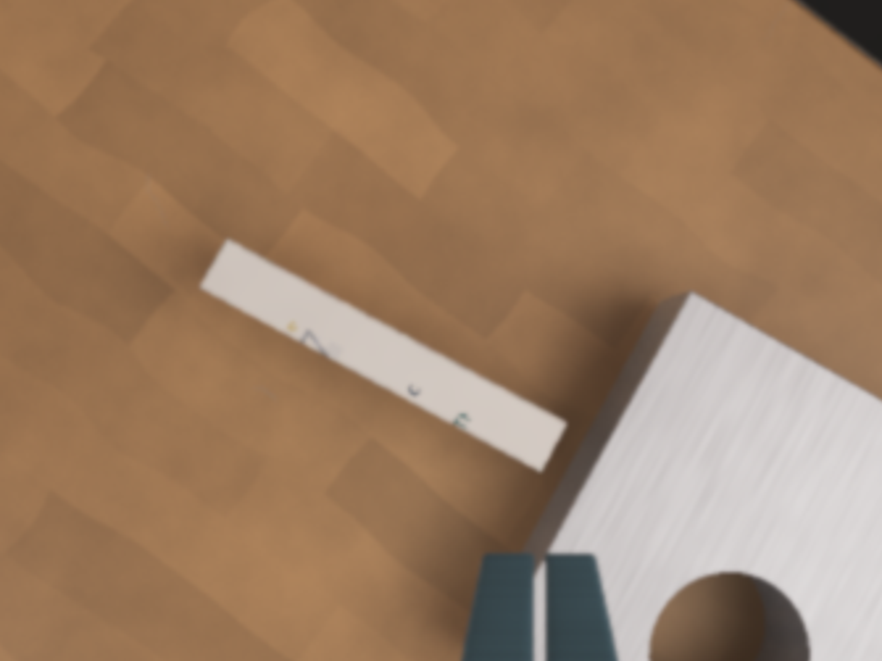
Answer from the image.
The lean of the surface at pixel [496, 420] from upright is 90 deg.
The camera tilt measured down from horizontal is 87 deg.
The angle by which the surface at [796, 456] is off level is 0 deg.
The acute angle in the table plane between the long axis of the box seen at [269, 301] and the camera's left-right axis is 29 deg.
